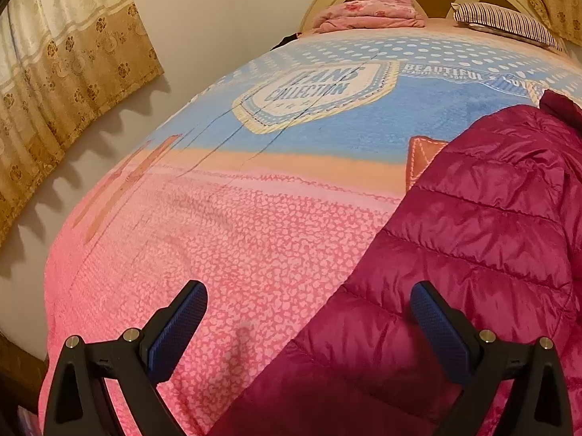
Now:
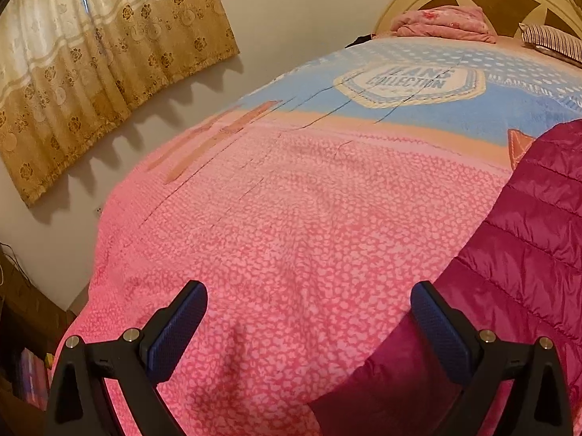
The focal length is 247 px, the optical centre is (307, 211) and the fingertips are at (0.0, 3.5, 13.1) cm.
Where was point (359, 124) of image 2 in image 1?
[240, 159]
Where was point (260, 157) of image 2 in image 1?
[149, 213]
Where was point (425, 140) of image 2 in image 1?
[298, 175]
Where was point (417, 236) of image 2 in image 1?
[264, 308]
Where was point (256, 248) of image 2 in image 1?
[139, 319]
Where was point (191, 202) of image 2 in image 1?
[100, 266]
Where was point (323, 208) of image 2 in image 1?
[187, 275]
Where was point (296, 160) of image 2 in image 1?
[176, 215]
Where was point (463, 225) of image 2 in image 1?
[320, 290]
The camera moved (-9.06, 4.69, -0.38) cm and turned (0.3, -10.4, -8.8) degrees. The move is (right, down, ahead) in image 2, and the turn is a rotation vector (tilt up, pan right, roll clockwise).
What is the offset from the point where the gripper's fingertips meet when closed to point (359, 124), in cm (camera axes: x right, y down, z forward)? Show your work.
Same point in image 1: (240, 159)
Lens distortion: too large to triangulate
Depth by eye ≈ 31.4 cm
Right of the camera ≈ 7.0 cm
Down from the camera ≈ -11.8 cm
Offset = (right, down, depth) − fingertips = (7.0, -11.8, 31.4) − (0.0, 3.5, 13.1) = (7.0, -15.3, 18.3) cm
Between the fingers? no
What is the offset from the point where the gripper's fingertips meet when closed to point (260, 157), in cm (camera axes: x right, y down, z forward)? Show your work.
Same point in image 1: (149, 213)
Lens distortion: too large to triangulate
Depth by eye ≈ 31.1 cm
Right of the camera ≈ -6.2 cm
Down from the camera ≈ -7.0 cm
Offset = (right, down, depth) − fingertips = (-6.2, -7.0, 31.1) − (0.0, 3.5, 13.1) = (-6.2, -10.5, 18.0) cm
Between the fingers? no
